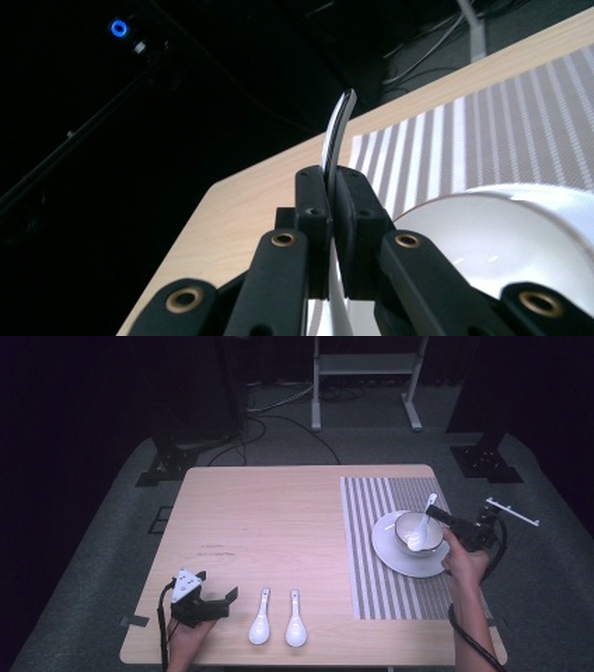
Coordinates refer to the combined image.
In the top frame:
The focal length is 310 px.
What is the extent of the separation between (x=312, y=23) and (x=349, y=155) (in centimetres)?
129.9

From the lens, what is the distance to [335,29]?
1.66m

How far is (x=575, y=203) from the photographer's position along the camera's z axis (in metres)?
0.18

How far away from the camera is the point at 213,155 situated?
1.52m

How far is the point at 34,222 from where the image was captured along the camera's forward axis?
1.01 meters

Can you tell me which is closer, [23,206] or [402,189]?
[402,189]

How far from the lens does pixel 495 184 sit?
0.24 metres

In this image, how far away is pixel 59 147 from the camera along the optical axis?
107.4 cm

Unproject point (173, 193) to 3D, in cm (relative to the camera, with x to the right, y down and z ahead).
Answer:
(-54.7, 11.6, 134.7)

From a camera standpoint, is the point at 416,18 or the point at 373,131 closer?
the point at 373,131

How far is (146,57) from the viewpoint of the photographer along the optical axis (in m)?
1.36

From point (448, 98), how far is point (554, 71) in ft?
0.32

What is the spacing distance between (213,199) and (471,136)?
0.58m

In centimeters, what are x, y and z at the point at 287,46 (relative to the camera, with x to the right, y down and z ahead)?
(-4.4, -61.3, 154.1)

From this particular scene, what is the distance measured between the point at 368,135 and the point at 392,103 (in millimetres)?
65

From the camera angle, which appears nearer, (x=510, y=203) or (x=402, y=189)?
(x=510, y=203)

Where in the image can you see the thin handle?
(336, 137)

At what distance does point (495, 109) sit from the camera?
0.30 metres
